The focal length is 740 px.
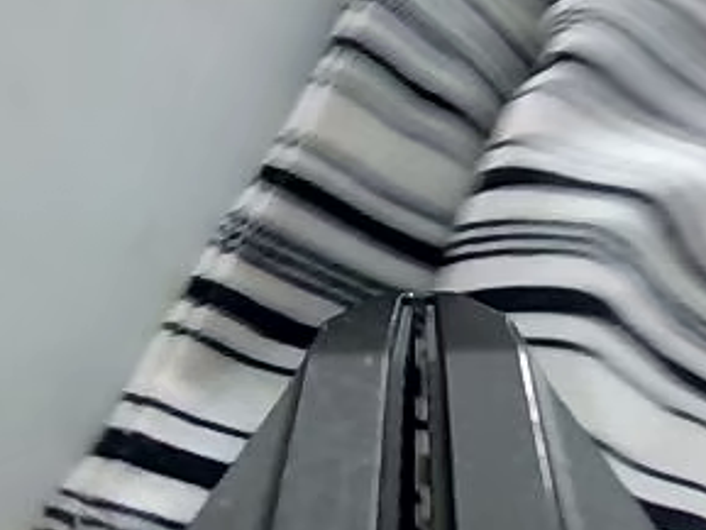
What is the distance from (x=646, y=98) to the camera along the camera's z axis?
115 millimetres

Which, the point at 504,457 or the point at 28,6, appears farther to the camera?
the point at 28,6

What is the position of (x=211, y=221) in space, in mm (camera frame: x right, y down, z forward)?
(-19, -6, 104)

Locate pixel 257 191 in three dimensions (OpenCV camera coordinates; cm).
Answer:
(-1.3, -1.0, 10.5)

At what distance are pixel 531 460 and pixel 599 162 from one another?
6.1cm

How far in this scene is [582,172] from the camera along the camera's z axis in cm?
10.8

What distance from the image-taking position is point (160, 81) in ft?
0.357

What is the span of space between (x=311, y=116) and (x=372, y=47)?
0.045ft

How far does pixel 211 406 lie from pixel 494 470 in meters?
0.046

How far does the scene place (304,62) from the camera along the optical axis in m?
0.111

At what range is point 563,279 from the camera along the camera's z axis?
10.4 cm

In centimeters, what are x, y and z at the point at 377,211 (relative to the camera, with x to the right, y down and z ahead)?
(0.4, -0.8, 10.5)

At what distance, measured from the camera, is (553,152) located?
0.353 feet

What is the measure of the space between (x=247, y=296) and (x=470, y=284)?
0.030 meters

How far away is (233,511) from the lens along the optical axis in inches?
2.47

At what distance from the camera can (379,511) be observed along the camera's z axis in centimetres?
6.2

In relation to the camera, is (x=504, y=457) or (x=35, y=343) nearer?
(x=504, y=457)

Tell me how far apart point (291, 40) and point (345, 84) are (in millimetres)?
12

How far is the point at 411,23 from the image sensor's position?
0.359 feet

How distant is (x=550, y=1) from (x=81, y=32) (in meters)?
0.070
